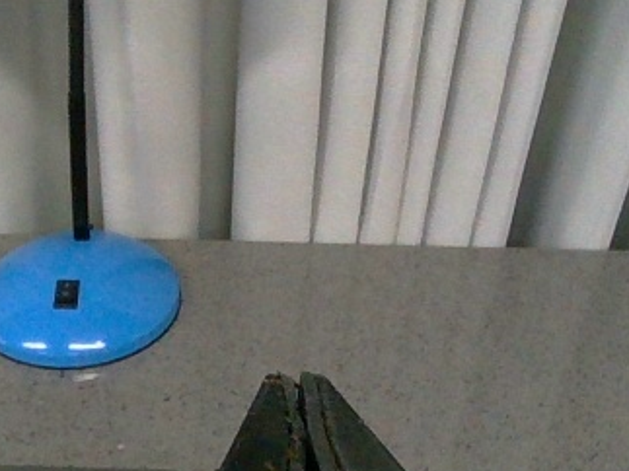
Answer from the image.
Pixel (261, 217) is at a depth of 0.610 m.
Relative to the camera, pixel (369, 217) sits at a depth of 0.616 m.
Going straight from pixel (369, 217) to pixel (261, 217) covers 0.083 m.
The camera is separated from pixel (608, 440) by 0.466 m.
The depth of pixel (569, 279) is 0.608 m.
Depth-wise, of pixel (435, 53) and pixel (628, 174), the nearer is pixel (435, 53).
Pixel (337, 331) appears at a camera distance of 0.528 m.
